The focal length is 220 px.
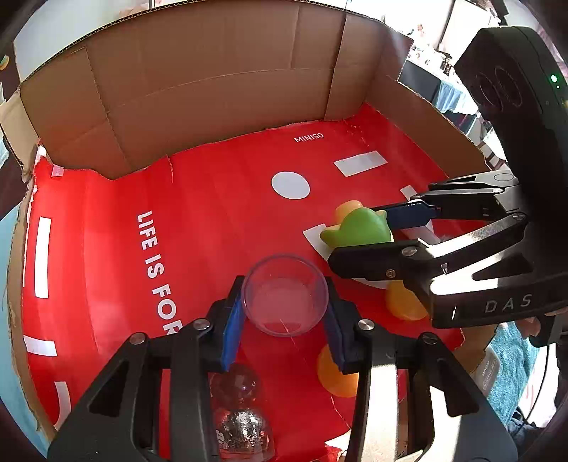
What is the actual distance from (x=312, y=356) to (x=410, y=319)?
0.214 ft

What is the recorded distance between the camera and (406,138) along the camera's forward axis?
0.206 meters

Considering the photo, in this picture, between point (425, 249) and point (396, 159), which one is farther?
point (396, 159)

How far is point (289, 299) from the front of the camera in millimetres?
114

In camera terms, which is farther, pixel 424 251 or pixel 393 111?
pixel 393 111

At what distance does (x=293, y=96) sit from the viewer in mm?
189

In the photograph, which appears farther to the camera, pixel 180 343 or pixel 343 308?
pixel 343 308

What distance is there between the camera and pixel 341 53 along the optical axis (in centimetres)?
16.0

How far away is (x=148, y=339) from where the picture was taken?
0.065m

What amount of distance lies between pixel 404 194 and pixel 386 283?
0.104 meters

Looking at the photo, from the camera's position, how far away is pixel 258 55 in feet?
0.452

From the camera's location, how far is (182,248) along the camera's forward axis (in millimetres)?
135

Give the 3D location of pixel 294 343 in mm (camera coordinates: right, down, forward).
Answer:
(7, 66, 113)

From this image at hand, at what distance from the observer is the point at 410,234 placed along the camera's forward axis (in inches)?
5.95

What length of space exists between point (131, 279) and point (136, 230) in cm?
3.9

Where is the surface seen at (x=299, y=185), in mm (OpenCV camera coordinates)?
(14, -34, 177)

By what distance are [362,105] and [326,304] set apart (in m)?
0.254
